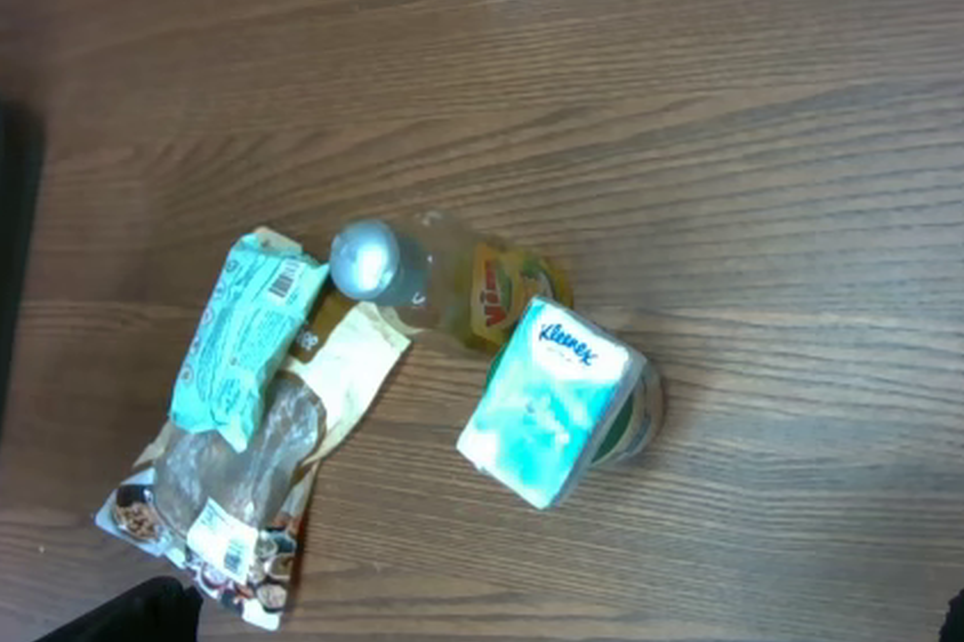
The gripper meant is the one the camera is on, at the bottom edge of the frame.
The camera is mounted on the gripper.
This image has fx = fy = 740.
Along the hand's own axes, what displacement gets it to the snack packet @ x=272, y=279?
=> left 7.9 in / down 3.2 in / forward 14.3 in
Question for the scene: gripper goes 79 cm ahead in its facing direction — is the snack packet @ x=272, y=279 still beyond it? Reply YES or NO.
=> NO
